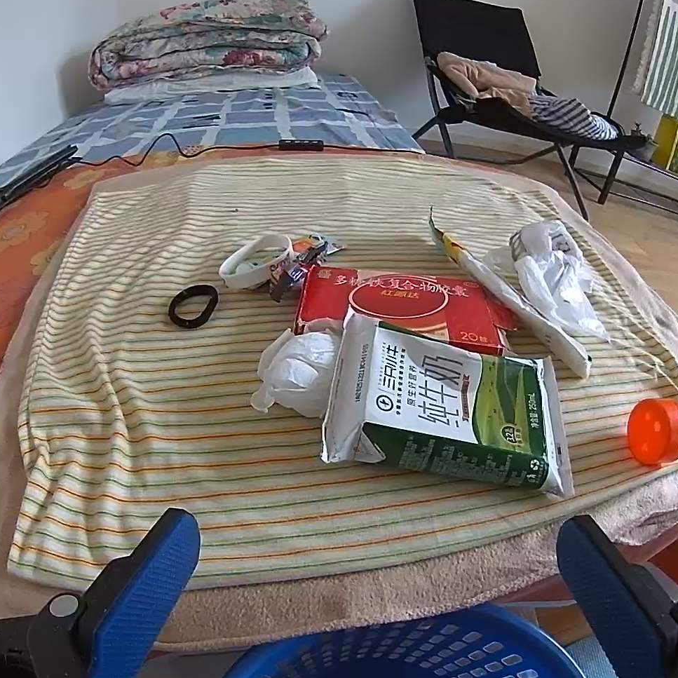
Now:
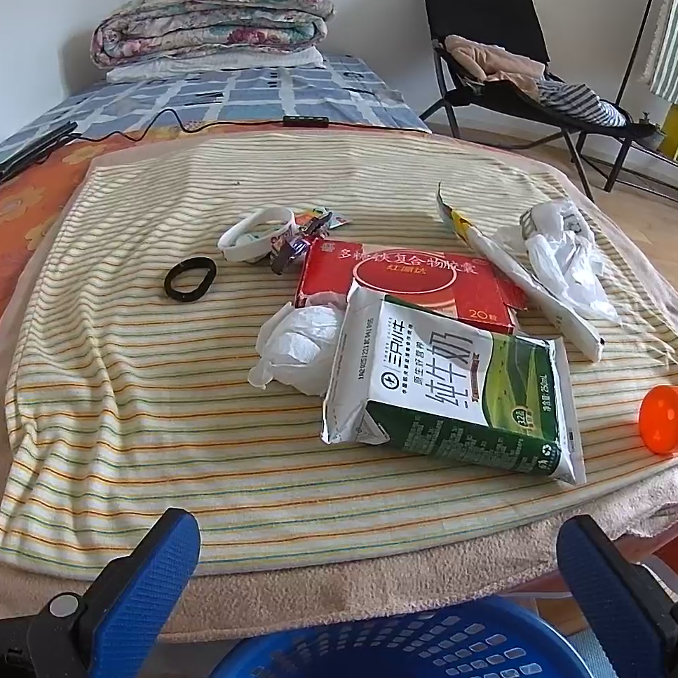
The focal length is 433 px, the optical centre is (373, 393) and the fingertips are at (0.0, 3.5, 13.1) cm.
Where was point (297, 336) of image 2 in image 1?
[297, 362]
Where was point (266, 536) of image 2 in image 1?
[271, 550]
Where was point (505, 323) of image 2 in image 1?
[495, 344]
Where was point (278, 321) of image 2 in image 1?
[279, 347]
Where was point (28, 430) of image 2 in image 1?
[41, 452]
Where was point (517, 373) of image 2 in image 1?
[506, 392]
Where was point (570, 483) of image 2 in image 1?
[559, 495]
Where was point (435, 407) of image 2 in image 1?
[428, 427]
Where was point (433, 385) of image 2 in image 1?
[426, 406]
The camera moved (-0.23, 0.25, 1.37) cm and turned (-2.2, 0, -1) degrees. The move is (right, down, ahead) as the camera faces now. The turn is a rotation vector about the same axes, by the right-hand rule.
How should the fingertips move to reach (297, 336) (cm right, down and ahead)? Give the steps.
Same point in image 1: (297, 362)
Lens distortion: small
With the camera's turn undone = (297, 362) rotated by (2.2, 0, 1) degrees = (297, 344)
Disparity in y = 344 − 336 = 8 px, too small to triangulate
Estimated depth ≈ 21.5 cm
Right of the camera = (x − centre x) × depth ÷ focal length = (297 − 373) × 21.5 ÷ 433 = -3.8 cm
Down from the camera = (y − centre y) × depth ÷ focal length = (336 − 393) × 21.5 ÷ 433 = -2.8 cm
Offset = (right, down, depth) − fingertips = (-3.8, -2.8, 21.5) − (0.0, 3.5, 13.1) = (-3.8, -6.3, 8.4) cm
Between the fingers? no
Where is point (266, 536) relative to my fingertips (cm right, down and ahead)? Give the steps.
Same point in image 1: (271, 550)
Lens distortion: small
With the camera's turn undone = (271, 550) rotated by (2.2, 0, 1) degrees = (270, 530)
Disparity in y = 530 − 536 = -6 px, too small to triangulate
Estimated depth ≈ 18.3 cm
Right of the camera ≈ -4.8 cm
Down from the camera ≈ 6.5 cm
Offset = (right, down, depth) − fingertips = (-4.8, 6.5, 18.3) − (0.0, 3.5, 13.1) = (-4.8, 3.0, 5.2) cm
Between the fingers? no
